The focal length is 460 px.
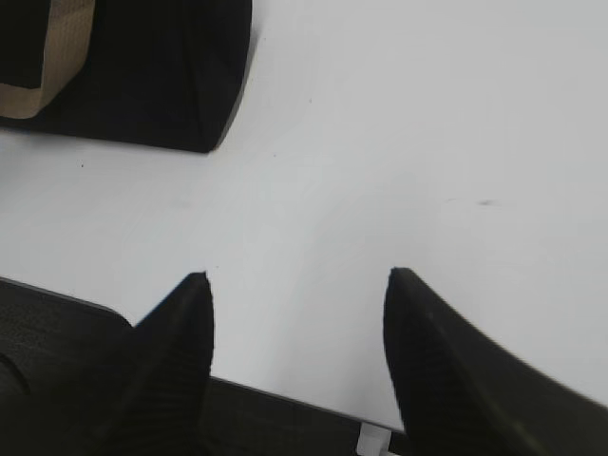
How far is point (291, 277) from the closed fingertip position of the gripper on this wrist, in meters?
0.225

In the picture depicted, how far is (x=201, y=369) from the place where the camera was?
10.6 cm

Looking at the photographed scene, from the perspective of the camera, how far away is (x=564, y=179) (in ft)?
1.319

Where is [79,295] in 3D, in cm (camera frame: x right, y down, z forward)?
(-15.9, 6.0, 32.9)

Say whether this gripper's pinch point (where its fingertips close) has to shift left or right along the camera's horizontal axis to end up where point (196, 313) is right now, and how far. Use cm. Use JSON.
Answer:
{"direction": "left", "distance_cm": 2.2}

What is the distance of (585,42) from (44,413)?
565mm

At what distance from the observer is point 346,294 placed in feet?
1.122

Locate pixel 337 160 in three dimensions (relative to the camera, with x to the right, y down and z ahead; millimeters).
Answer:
(27, -43, 396)

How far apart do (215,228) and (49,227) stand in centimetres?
12.1

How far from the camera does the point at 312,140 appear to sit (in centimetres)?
40.4

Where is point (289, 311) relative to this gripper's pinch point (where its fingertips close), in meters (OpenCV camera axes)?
(-0.011, 0.046, 0.213)

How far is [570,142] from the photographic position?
1.379 feet

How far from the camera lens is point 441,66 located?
454 millimetres

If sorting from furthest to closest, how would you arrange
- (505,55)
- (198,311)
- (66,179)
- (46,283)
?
1. (505,55)
2. (66,179)
3. (46,283)
4. (198,311)

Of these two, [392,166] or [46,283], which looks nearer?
[46,283]

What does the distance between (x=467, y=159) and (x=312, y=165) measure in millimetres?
136

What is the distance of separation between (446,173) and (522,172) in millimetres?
66

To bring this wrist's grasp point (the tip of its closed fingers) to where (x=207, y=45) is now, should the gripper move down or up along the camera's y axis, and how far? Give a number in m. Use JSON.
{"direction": "up", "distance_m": 0.142}

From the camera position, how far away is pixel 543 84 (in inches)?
17.77

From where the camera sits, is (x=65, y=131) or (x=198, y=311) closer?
(x=198, y=311)

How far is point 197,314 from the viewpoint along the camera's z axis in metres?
0.100

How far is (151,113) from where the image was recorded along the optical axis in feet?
1.133

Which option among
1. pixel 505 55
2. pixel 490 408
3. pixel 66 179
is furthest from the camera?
pixel 505 55

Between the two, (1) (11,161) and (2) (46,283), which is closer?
(2) (46,283)

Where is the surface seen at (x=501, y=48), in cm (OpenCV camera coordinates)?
(19.5, -16.2, 47.0)

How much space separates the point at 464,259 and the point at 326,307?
0.375 ft

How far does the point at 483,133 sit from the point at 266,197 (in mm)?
204
